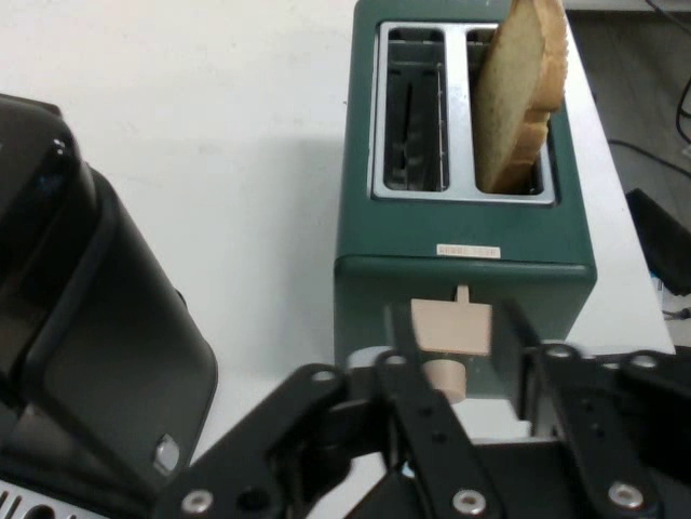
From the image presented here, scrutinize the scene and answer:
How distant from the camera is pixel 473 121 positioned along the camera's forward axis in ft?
1.419

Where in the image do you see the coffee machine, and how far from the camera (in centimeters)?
(76, 357), 27.3 centimeters

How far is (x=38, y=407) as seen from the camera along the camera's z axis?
0.261m

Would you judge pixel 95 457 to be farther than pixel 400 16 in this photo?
No

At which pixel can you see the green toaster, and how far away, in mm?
[463, 275], 311 mm

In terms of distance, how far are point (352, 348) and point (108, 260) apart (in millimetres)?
152

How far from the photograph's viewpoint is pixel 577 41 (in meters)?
1.567

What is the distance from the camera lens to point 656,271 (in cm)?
116.0

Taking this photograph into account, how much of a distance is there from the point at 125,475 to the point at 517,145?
0.265 metres

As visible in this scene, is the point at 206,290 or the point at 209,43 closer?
the point at 206,290

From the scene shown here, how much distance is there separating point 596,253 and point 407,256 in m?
0.254

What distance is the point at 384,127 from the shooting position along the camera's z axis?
1.186ft

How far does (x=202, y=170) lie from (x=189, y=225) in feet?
0.194

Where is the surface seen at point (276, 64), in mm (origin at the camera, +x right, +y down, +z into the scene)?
(-67, -188, 636)

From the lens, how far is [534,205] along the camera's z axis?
1.085ft

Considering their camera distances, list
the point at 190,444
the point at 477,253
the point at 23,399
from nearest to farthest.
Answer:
1. the point at 23,399
2. the point at 477,253
3. the point at 190,444

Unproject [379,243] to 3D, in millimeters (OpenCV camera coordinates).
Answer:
(16, -7, 316)

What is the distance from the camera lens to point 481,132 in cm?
41.5

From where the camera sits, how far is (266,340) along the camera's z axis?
1.519 feet
